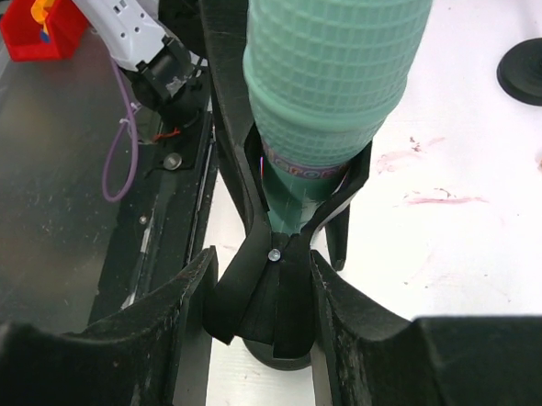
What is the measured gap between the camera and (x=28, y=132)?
68.3 centimetres

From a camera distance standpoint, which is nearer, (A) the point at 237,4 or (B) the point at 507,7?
(A) the point at 237,4

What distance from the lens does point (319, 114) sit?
0.10 metres

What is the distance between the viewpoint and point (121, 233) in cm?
53.7

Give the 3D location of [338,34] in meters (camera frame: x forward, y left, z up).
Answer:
(0.082, -0.015, 0.038)

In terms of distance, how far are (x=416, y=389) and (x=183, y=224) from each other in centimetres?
50.3

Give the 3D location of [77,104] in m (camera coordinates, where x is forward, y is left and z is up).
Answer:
(0.684, 0.365, 0.186)

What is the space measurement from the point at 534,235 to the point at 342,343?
0.45 m

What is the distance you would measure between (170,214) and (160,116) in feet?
0.53

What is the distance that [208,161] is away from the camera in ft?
1.86

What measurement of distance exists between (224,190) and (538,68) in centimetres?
46.2

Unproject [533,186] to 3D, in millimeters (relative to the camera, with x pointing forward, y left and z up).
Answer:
(432, -321, 21)

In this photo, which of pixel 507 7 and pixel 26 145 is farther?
pixel 26 145

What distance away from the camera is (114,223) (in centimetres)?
54.7

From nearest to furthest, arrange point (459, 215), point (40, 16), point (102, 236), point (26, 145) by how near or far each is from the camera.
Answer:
point (459, 215), point (102, 236), point (26, 145), point (40, 16)

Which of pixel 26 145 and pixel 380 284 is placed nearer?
pixel 380 284

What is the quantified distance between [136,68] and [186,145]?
146 mm

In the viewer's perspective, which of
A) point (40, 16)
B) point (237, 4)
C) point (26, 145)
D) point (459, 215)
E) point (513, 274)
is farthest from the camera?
point (40, 16)

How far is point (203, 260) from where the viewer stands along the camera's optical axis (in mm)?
129

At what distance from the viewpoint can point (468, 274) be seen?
16.05 inches

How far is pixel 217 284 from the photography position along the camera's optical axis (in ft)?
0.41

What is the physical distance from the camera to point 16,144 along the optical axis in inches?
26.64

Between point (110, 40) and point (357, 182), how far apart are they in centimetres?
41.1
